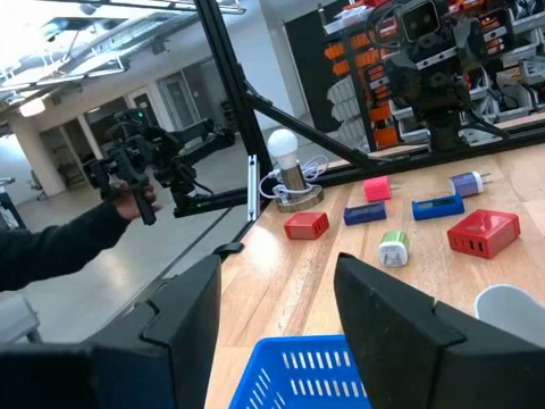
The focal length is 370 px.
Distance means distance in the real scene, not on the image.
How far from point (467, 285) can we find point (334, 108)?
8.598ft

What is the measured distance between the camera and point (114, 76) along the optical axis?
175.27 inches

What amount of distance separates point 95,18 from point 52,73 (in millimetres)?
849

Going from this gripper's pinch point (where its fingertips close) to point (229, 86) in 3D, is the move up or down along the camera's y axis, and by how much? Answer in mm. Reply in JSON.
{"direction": "up", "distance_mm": 260}

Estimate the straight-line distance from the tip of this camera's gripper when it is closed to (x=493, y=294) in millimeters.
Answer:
189

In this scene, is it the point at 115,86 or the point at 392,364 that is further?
the point at 115,86

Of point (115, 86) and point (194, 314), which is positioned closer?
point (194, 314)

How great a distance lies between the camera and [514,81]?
2.00 metres

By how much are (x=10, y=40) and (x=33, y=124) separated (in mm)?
944

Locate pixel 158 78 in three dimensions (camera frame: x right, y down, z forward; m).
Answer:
(-1.455, -1.591, 4.568)

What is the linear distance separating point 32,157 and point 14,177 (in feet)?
1.06

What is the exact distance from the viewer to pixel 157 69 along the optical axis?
454.5 cm

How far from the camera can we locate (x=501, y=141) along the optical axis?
2.153ft

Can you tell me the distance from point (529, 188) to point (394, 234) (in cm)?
21.2

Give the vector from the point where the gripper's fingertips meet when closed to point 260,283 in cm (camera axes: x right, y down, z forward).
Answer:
(-1.9, 8.8, 39.1)

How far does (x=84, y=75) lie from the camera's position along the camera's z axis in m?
4.30

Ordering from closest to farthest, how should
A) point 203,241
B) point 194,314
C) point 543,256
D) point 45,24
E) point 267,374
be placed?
point 194,314 < point 267,374 < point 543,256 < point 203,241 < point 45,24

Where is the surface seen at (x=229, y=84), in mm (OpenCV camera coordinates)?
(-89, -244, 749)

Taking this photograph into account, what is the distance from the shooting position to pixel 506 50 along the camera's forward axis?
1.665ft

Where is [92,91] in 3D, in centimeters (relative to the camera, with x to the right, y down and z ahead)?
(-224.4, -140.7, 440.2)

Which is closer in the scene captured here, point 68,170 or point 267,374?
point 267,374

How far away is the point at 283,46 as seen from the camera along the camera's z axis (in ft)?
16.00

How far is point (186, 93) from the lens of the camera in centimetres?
465.2

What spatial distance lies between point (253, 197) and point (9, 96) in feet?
15.38

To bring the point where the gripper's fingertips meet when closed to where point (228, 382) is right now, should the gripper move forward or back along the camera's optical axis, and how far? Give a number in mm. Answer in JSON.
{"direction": "forward", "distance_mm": 235}

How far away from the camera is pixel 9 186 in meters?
4.13

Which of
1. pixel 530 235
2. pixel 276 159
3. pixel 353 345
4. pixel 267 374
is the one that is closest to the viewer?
pixel 353 345
